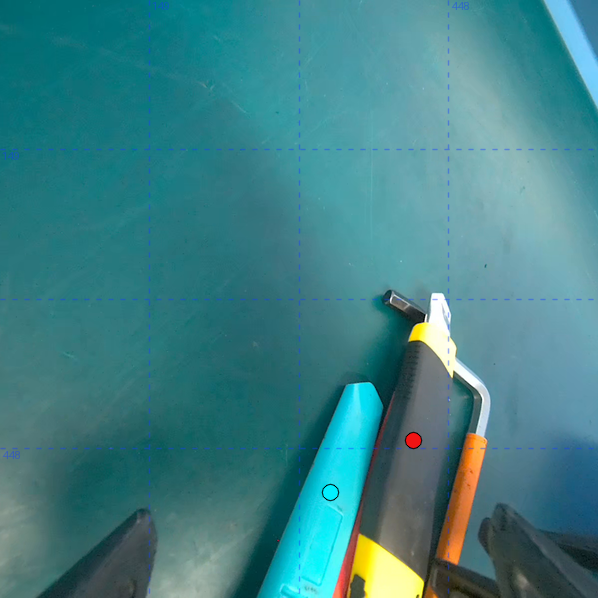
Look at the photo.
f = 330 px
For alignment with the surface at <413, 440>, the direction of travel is right.
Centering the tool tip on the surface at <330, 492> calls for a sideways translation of 0.5 cm right.
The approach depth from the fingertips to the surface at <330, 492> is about 3.3 cm.
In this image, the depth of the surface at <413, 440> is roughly 14.9 cm.
